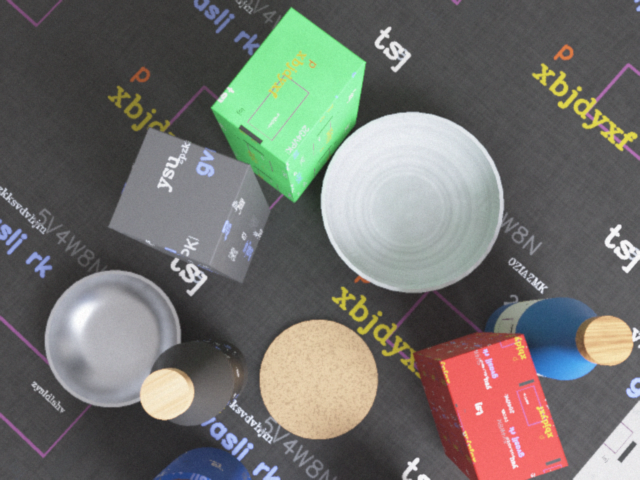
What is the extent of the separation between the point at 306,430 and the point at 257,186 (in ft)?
0.79

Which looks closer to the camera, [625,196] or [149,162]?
[149,162]

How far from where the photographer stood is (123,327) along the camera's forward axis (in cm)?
72.2

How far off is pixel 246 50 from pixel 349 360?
302mm

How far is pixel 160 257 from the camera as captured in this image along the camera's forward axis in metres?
0.73

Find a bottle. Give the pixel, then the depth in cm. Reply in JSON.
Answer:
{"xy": [194, 381], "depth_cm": 52.1}

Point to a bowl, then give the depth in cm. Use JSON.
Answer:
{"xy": [412, 202], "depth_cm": 73.4}

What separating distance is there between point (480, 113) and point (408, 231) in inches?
5.11

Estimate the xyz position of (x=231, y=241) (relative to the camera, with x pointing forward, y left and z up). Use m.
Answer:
(0.570, 0.063, -0.001)

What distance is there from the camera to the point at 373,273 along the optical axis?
0.70m

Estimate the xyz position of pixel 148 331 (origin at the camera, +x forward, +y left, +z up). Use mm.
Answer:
(722, 153, -82)

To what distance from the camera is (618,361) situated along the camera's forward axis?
1.619 ft

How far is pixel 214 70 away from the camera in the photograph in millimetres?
751

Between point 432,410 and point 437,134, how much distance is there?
24.3 centimetres

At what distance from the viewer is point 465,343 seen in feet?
2.09

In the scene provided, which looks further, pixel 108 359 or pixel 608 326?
pixel 108 359

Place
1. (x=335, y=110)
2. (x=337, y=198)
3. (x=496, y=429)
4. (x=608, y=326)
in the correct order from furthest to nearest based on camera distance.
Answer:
(x=337, y=198) → (x=335, y=110) → (x=496, y=429) → (x=608, y=326)

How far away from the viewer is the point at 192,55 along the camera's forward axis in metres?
0.75

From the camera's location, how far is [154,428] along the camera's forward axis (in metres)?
0.72
